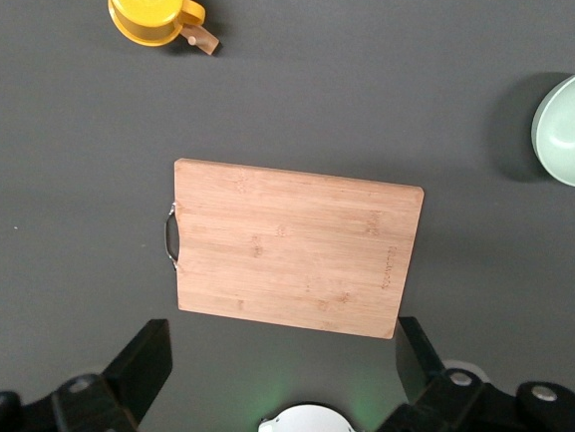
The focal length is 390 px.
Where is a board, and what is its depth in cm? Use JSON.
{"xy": [295, 246], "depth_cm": 53.9}
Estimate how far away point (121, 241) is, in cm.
57.3
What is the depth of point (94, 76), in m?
0.493
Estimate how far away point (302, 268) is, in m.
0.550
